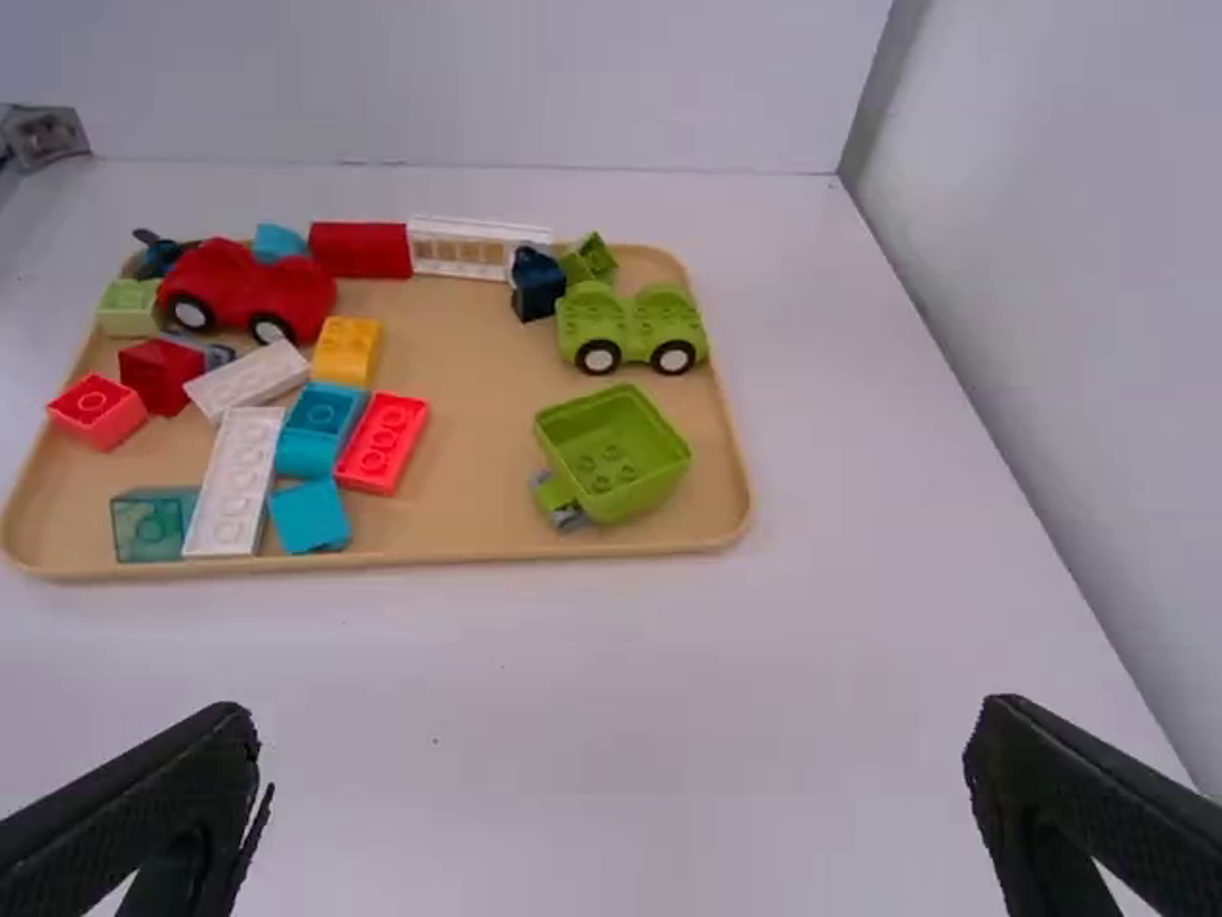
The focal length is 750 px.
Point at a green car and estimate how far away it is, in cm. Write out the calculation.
Position in the image: (655, 329)
Edges: (558, 328), (703, 328)
Apparent size = 703 - 558 = 145 px
Actual size ≈ 9.3 cm
Depth = focal length * actual size / apparent size = 750 * 9.3 / 145 = 48.1 cm
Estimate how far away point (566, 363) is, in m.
0.48
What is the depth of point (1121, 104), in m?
0.41
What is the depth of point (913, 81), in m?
0.61
